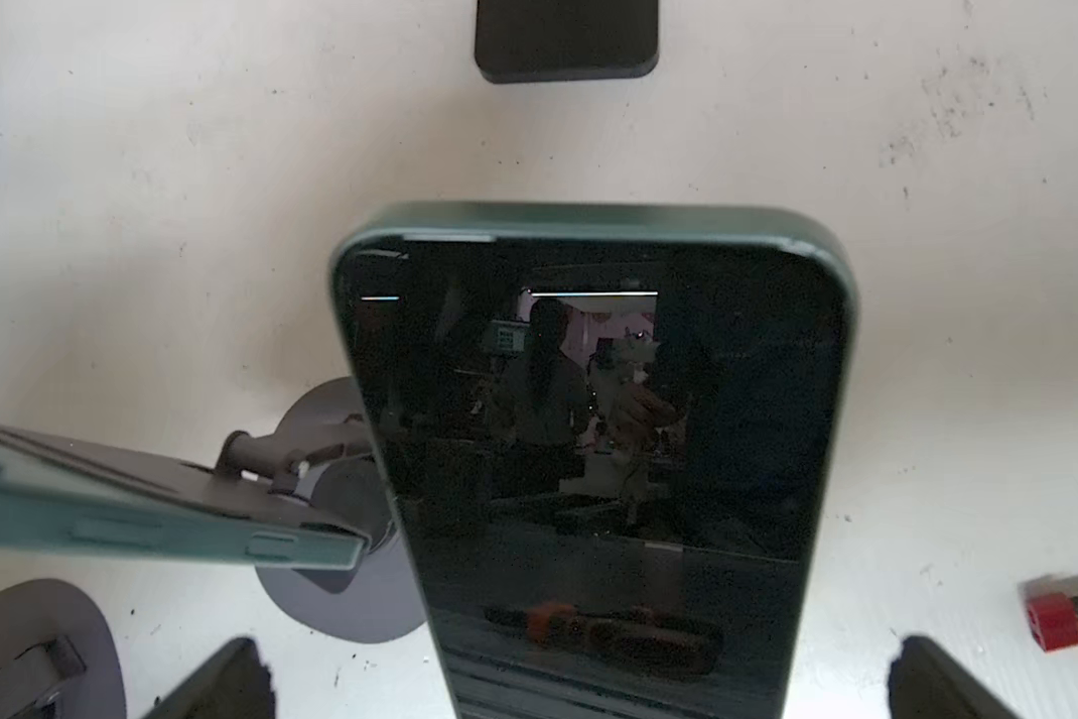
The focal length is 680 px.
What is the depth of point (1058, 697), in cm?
20.4
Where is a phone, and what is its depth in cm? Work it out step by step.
Pixel: (600, 470)
Edges: (375, 449), (817, 527)
Span in the image = √((817 − 375)² + (527 − 449)²) = 449 px
Real span ≈ 7.4 cm
Distance = focal length × real span / span in the image = 680 × 7.4 / 449 = 11.2 cm
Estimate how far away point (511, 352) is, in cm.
10.0
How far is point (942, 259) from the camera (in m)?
0.23
